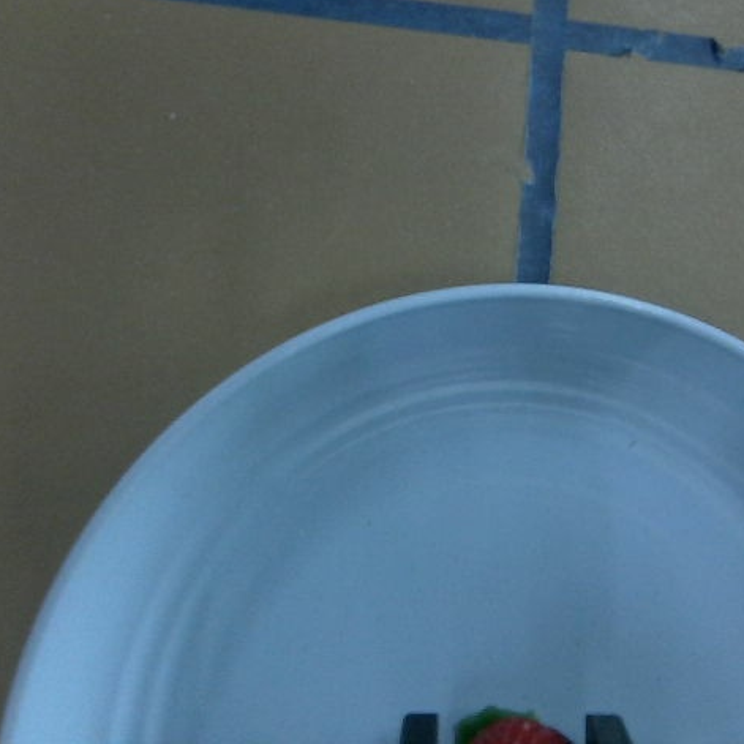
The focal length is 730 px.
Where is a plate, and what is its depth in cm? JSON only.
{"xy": [559, 503], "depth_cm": 17.6}
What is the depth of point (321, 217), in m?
0.19
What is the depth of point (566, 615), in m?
0.17
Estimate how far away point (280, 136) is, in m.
0.19
